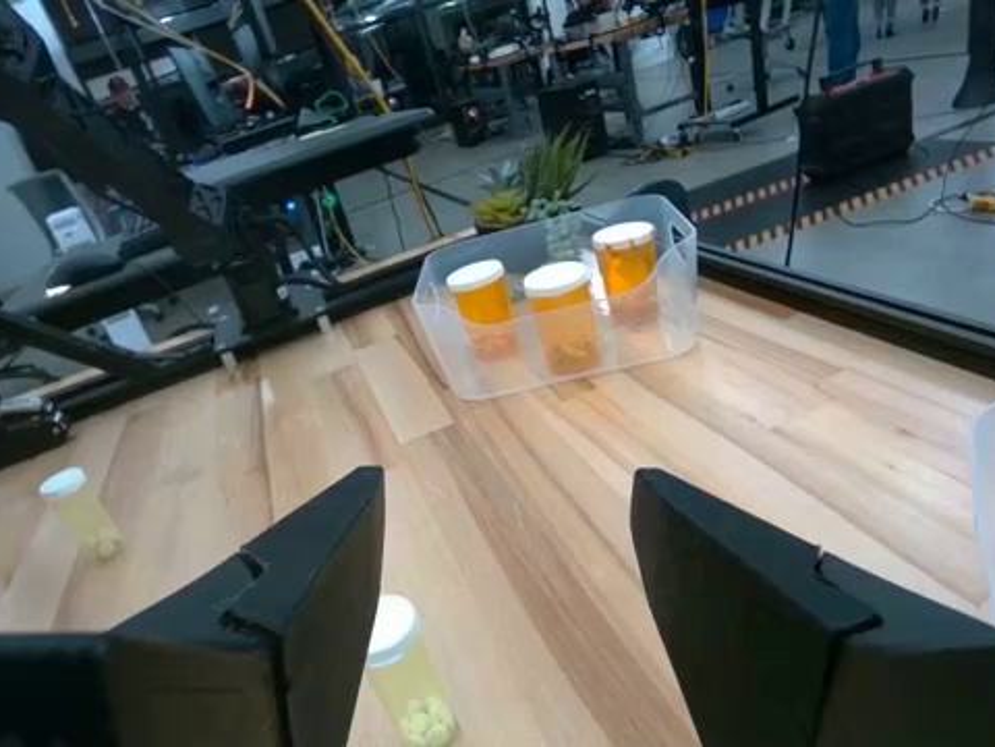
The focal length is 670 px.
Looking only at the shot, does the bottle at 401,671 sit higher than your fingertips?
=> no
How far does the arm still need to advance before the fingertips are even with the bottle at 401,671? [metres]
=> 0.089 metres
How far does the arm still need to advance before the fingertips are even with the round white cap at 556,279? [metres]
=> 0.364 metres
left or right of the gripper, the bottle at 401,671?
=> left
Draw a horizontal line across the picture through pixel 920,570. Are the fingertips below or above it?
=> above
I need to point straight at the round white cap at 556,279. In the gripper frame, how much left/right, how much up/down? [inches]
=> right by 2.4 inches, down by 1.8 inches
